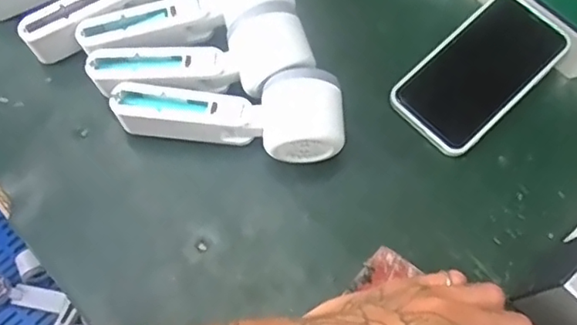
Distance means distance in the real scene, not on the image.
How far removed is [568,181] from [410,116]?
12.7cm

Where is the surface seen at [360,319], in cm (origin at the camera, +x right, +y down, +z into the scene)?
(3.9, 8.6, 32.0)

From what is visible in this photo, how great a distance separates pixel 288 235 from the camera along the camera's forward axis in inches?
16.95

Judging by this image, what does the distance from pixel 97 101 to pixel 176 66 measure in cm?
7.2

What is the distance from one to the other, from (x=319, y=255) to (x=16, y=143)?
0.822 ft

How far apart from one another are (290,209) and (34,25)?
0.793 feet

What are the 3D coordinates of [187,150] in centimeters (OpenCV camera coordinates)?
(-7.9, -0.9, 44.7)

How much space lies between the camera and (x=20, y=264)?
3.503 feet

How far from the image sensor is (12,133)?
44.7 cm

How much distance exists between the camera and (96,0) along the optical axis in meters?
0.440

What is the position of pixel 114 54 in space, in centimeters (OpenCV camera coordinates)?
(-13.1, -8.1, 42.9)

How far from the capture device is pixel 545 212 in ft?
1.459

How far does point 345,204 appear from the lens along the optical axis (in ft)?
1.445

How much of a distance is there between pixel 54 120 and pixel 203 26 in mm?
139

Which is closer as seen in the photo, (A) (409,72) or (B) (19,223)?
(B) (19,223)

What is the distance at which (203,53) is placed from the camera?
1.397 ft

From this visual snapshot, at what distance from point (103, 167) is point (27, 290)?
2.564ft

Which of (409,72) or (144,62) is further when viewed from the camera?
(409,72)

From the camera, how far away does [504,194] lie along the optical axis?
1.468 ft

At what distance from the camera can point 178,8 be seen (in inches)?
17.48
